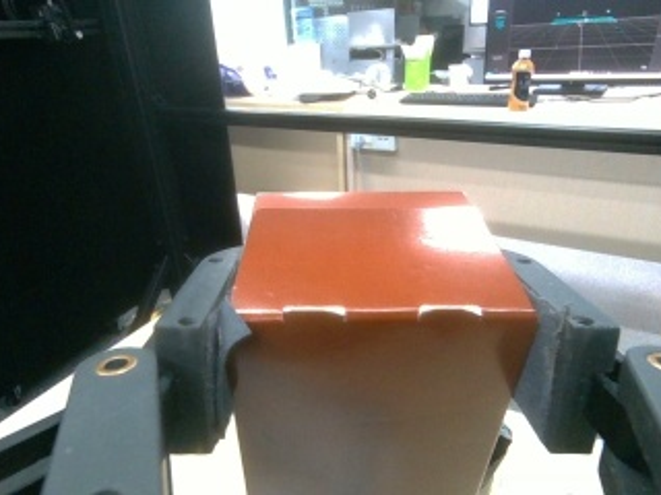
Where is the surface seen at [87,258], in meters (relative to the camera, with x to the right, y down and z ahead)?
(-0.722, 0.034, 1.315)

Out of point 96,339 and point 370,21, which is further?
point 370,21

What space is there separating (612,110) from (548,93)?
1.157 feet

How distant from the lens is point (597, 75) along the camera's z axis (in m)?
1.502

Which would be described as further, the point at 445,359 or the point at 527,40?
the point at 527,40

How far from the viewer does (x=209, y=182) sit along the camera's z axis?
141.2 cm

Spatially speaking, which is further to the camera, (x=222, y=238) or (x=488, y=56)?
(x=488, y=56)

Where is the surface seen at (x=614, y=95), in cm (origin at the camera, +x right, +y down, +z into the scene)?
(91.4, -48.9, 145.1)

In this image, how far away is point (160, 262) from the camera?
1527 millimetres

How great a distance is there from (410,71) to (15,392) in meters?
1.704

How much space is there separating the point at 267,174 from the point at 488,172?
2.870 ft

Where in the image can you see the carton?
(372, 310)

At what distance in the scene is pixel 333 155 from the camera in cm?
166.3

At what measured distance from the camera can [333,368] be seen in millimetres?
75

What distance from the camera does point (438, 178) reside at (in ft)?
5.009

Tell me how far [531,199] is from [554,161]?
0.132 metres

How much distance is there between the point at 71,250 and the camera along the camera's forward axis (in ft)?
4.153

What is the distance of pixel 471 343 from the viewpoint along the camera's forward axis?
0.075 m
